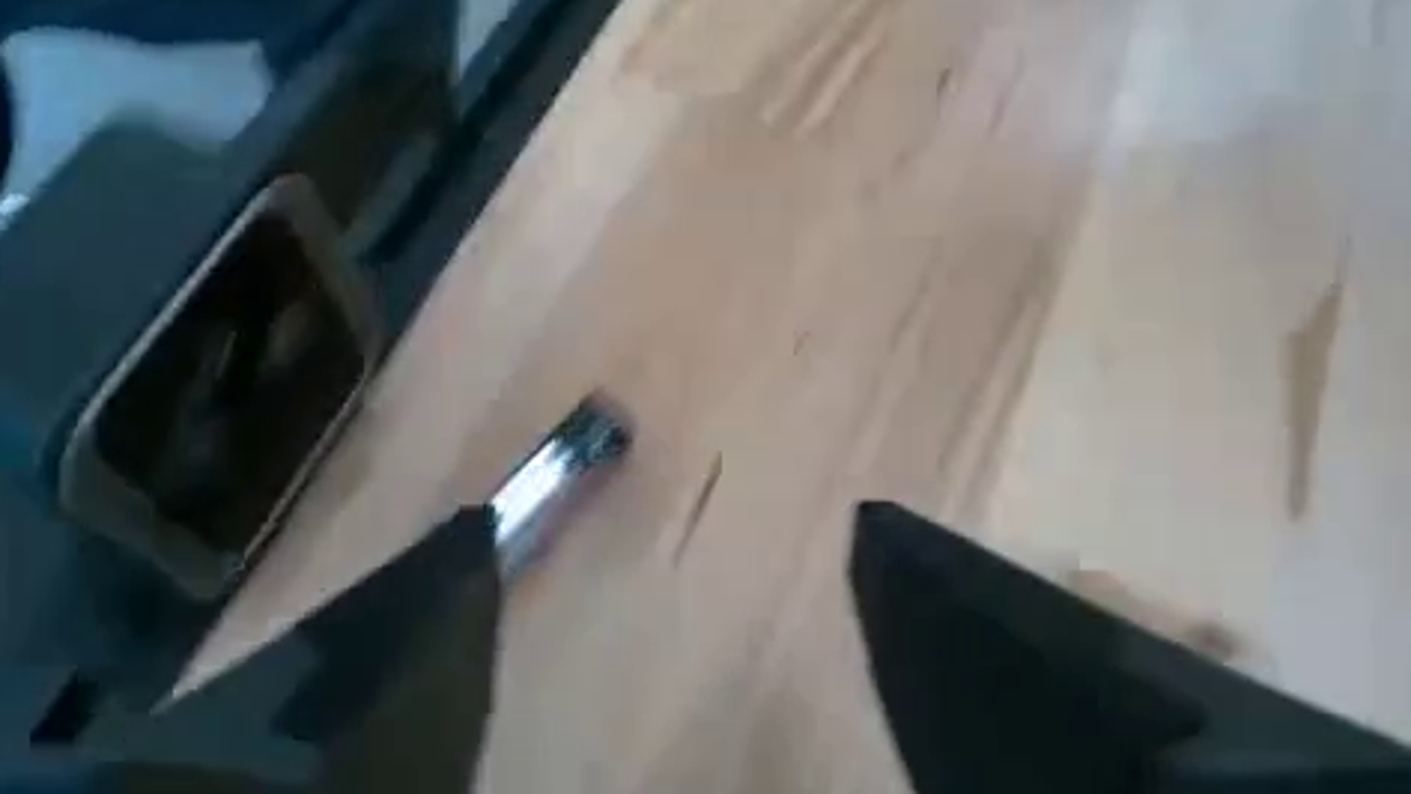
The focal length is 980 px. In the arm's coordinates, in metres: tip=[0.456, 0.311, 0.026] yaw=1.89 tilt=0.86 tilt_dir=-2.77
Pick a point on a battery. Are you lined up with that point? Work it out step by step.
Battery: at (556, 479)
Going straight down, the gripper lands at: (689, 624)
Offset right in the picture: about -0.018 m
Offset up in the picture: about 0.021 m
Picture right, in the arm's axes = (cos(yaw), sin(yaw)) = (cos(1.89), sin(1.89)) = (-0.314, 0.949)
Picture up, in the arm's axes = (-sin(yaw), cos(yaw)) = (-0.949, -0.314)
Move = offset right * picture right + offset up * picture up = -0.018 * (-0.314, 0.949) + 0.021 * (-0.949, -0.314) = (-0.014, -0.024) m
Target = tip + move = (0.456, 0.311) + (-0.014, -0.024) = (0.442, 0.287) m
Distance to move = sqrt((-0.014)^2 + (-0.024)^2) = 0.028 m
Lined up (within 0.02 m)? 0.028 >= 0.02, so no
